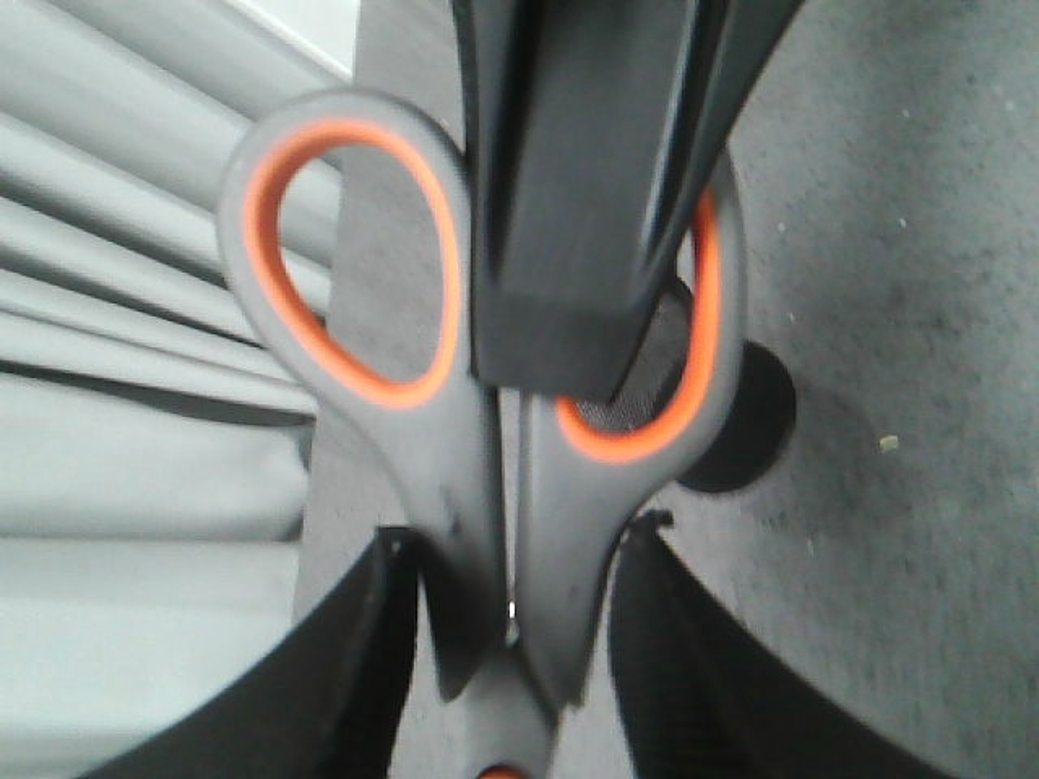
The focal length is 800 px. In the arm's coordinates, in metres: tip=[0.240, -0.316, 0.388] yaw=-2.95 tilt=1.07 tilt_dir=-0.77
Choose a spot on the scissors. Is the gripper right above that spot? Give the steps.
Scissors: pixel (513, 653)
Spot straight below the gripper: (518, 584)
Offset right in the picture ~ -0.005 m
Offset up in the picture ~ -0.008 m
Picture right, in the arm's axes = (cos(yaw), sin(yaw)) = (cos(-2.95), sin(-2.95)) = (-0.982, -0.190)
Picture up, in the arm's axes = (-sin(yaw), cos(yaw)) = (0.190, -0.982)
Move = offset right * picture right + offset up * picture up = -0.005 * (-0.982, -0.190) + (-0.008) * (0.190, -0.982) = (0.003, 0.009) m
Target = tip + move = (0.240, -0.316) + (0.003, 0.009) = (0.243, -0.307) m
Length of the move = sqrt(0.003**2 + 0.009**2) = 0.009 m
Lined up (within 0.02 m)? 0.009 < 0.02, so yes
